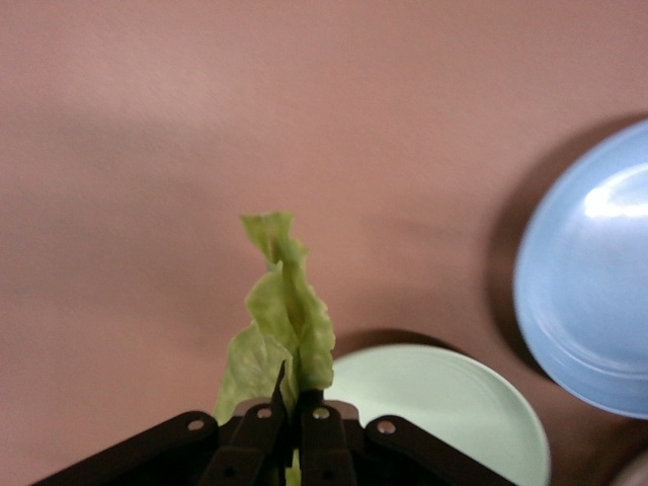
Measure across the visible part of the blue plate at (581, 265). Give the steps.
Actual span ≈ 15.8 cm
Edges: (580, 159), (580, 398)
Span in pixels = 398 − 159 = 239 px
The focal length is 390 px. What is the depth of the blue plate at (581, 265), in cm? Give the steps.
Distance from the camera = focal length × actual span / span in pixels = 390 × 15.8 / 239 = 25.8 cm
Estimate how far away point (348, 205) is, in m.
0.274
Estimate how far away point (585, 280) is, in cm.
26.4
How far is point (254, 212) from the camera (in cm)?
28.1
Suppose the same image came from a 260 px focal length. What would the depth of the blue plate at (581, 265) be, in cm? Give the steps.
Distance from the camera = focal length × actual span / span in pixels = 260 × 15.8 / 239 = 17.2 cm
